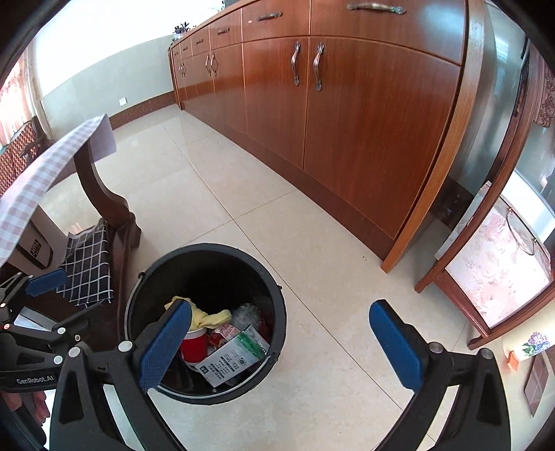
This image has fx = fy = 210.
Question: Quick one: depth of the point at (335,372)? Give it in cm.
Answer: The depth is 40.6 centimetres.

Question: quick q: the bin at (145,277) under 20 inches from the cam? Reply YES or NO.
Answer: YES

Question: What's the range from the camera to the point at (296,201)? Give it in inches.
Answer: 30.1 inches.

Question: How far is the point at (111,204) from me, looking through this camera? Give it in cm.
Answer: I'd estimate 50.0 centimetres.

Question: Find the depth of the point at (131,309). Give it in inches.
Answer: The camera is 10.1 inches from the point at (131,309).

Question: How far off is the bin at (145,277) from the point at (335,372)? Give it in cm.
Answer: Roughly 43.6 centimetres in a straight line.

